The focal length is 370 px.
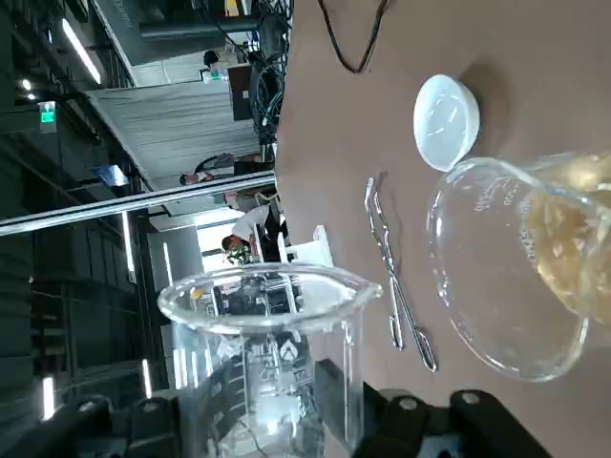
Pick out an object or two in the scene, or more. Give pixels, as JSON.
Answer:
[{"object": "small empty glass beaker", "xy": [263, 364]}]

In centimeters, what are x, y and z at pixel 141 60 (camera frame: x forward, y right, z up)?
(115.3, -51.8, 53.5)

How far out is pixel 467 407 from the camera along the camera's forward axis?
93mm

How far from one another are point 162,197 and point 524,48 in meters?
1.24

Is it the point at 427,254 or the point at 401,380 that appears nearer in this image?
the point at 427,254

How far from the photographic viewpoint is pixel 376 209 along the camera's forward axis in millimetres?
479

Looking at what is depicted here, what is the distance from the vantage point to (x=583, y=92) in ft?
0.60

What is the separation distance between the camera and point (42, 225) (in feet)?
4.04

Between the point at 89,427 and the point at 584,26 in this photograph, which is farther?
the point at 584,26

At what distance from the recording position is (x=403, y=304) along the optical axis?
0.45m

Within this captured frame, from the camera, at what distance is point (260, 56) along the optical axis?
1001mm

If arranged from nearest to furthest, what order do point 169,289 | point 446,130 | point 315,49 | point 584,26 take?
point 169,289 → point 584,26 → point 446,130 → point 315,49

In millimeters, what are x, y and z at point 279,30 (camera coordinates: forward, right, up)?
(811, -61, 443)

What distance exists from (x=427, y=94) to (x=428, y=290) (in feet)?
0.66

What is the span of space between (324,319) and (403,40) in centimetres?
32.2

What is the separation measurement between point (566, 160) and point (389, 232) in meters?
0.31

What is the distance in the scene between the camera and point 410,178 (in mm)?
375

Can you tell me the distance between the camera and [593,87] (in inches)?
7.08
